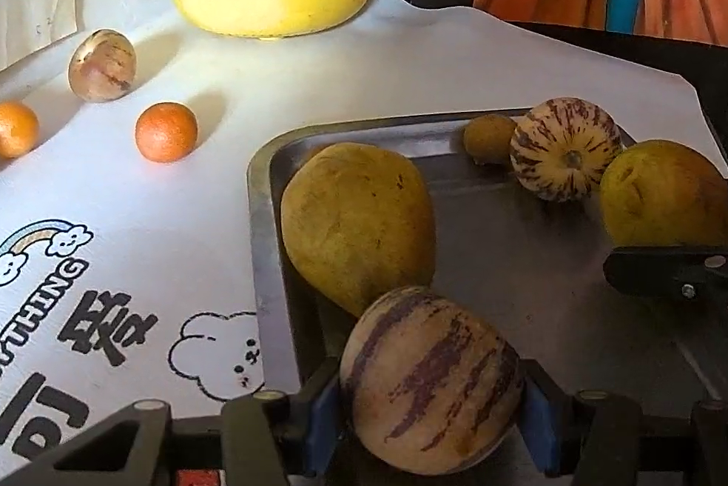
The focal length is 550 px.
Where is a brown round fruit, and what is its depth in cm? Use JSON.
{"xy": [102, 71], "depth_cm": 28.1}
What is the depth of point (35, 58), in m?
0.30
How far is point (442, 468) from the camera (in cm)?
12.9
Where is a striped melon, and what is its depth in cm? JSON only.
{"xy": [431, 385], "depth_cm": 12.4}
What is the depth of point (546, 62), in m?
0.43
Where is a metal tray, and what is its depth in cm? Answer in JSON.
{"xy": [521, 261], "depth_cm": 23.0}
